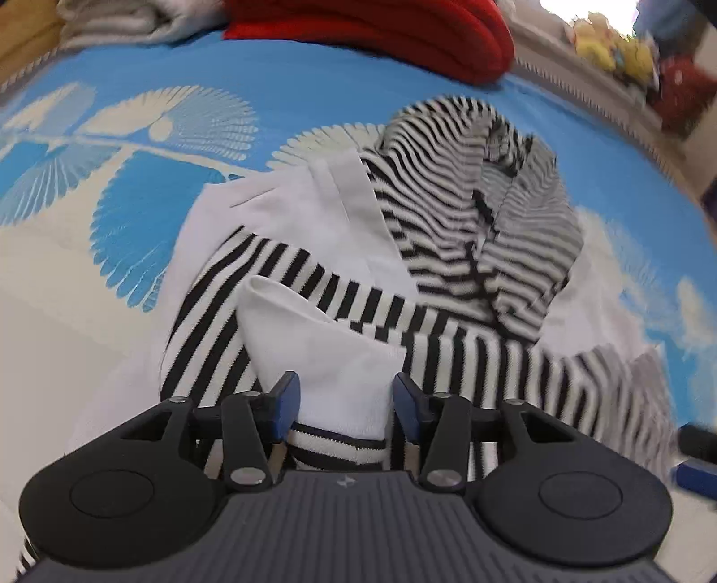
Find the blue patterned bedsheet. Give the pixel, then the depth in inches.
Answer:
column 135, row 135, 11.7 in
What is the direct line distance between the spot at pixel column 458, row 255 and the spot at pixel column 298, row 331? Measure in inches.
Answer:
about 5.9 in
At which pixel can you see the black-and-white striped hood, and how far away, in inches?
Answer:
column 475, row 224, 11.0 in
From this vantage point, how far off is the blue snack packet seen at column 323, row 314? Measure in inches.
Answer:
no blue snack packet visible
